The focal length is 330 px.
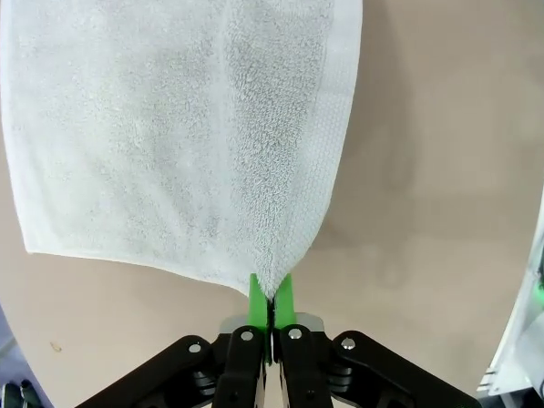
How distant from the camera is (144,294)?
10.72 inches

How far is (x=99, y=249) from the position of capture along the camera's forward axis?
10.41 inches

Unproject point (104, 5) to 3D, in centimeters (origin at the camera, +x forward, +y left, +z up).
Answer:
(19.9, 12.9, 15.3)

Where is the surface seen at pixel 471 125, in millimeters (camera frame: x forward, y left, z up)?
(191, -134, 53)

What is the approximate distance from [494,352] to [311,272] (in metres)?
0.203

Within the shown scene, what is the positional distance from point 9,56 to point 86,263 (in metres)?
0.218

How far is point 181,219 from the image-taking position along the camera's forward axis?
243 mm

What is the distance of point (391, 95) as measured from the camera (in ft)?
0.639

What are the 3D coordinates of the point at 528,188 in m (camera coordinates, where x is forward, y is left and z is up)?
(0.195, -0.192, 0.012)

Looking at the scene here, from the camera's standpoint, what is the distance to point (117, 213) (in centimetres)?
25.0

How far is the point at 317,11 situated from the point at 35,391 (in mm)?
3116

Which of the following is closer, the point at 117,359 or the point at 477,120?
the point at 477,120

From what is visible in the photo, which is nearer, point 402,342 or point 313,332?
point 313,332

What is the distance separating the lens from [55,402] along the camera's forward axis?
390mm

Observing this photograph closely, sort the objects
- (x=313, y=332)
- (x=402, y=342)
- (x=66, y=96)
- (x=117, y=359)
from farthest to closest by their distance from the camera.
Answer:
(x=117, y=359)
(x=402, y=342)
(x=66, y=96)
(x=313, y=332)

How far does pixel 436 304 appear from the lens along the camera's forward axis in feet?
0.769

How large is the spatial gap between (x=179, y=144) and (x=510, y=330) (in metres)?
0.511

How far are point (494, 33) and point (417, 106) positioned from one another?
8.3cm

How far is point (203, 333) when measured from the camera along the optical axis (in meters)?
0.275

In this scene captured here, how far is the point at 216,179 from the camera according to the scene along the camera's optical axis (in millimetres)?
228

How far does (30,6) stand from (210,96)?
0.210 metres

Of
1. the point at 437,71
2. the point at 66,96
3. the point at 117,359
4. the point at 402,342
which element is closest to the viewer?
the point at 437,71

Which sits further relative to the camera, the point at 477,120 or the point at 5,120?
the point at 5,120
